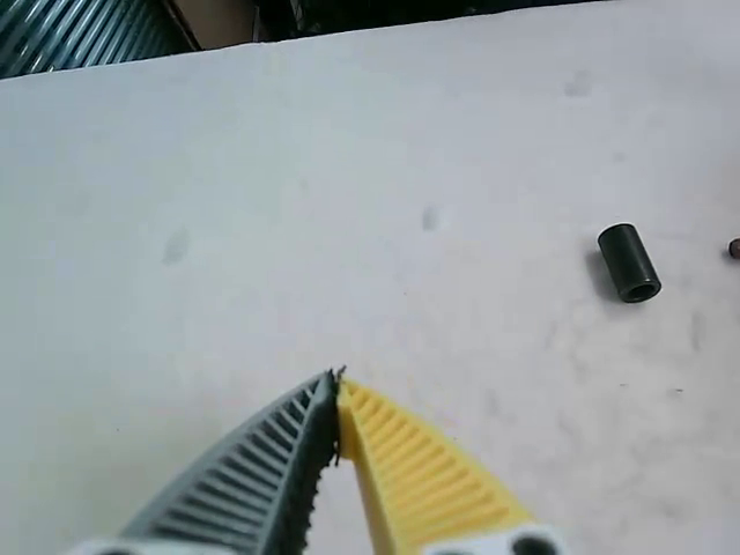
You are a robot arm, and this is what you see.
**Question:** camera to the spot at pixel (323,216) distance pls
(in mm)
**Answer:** About 295 mm from the camera.

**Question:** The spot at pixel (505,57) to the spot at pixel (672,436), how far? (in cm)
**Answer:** The distance is about 25.7 cm.

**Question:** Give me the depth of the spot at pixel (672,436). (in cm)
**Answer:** Approximately 20.2 cm.

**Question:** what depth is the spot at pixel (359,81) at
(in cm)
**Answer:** About 36.1 cm from the camera.

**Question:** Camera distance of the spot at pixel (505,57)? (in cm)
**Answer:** Somewhere near 35.0 cm.

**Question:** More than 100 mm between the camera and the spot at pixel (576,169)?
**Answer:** Yes.

